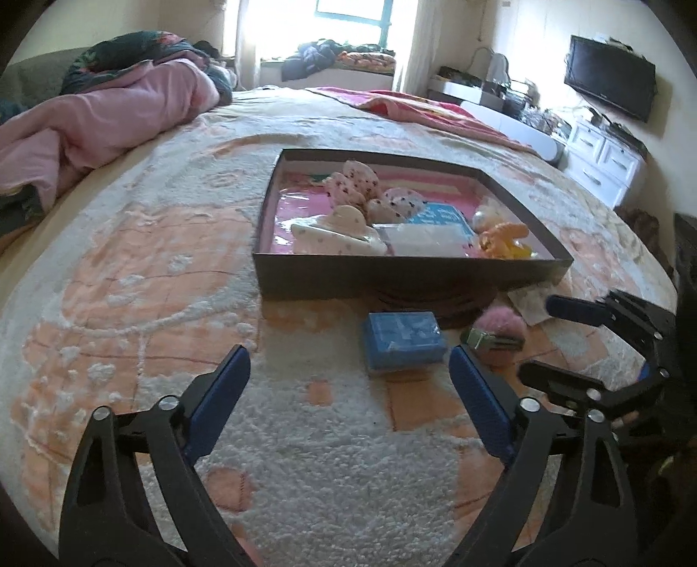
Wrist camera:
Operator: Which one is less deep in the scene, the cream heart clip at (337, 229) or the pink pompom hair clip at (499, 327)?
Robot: pink pompom hair clip
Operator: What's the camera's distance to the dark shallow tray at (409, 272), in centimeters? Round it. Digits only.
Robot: 18
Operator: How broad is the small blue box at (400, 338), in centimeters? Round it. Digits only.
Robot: 5
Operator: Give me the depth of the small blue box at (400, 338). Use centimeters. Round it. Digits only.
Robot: 14
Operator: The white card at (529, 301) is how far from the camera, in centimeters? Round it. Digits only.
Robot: 20
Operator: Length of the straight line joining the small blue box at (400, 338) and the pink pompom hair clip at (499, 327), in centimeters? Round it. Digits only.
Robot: 6
